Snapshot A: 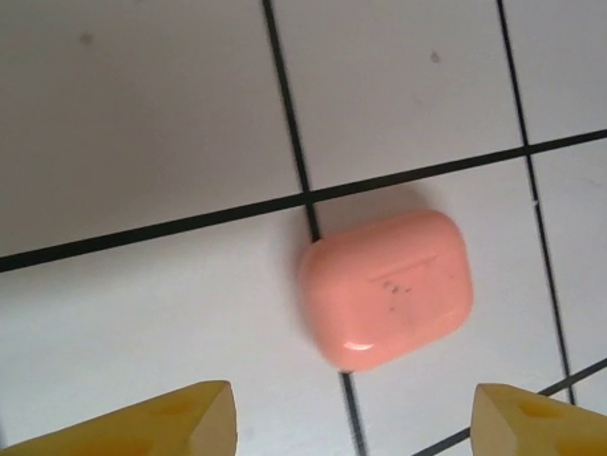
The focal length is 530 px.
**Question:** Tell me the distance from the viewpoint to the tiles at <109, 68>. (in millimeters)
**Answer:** 152 mm.

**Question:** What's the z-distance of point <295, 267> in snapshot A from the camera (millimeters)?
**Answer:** 172 mm.

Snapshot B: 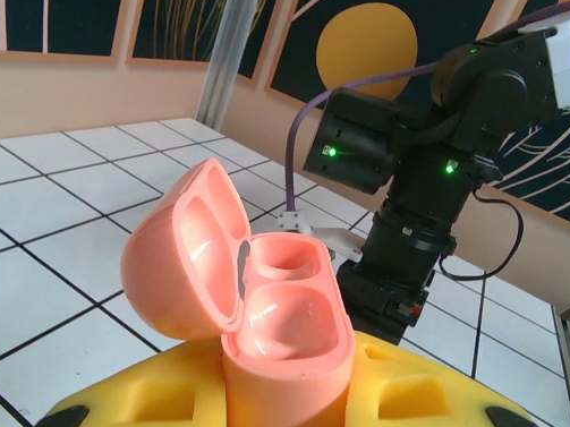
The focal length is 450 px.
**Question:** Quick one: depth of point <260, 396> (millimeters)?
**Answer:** 66 mm.

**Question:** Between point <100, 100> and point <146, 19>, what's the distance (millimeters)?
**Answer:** 141 mm.

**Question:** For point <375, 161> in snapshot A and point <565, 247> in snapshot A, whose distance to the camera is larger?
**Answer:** Point <565, 247> in snapshot A.

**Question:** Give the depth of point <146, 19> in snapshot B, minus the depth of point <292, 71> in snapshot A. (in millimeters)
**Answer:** 487 mm.

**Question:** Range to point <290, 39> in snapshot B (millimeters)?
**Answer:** 814 mm.

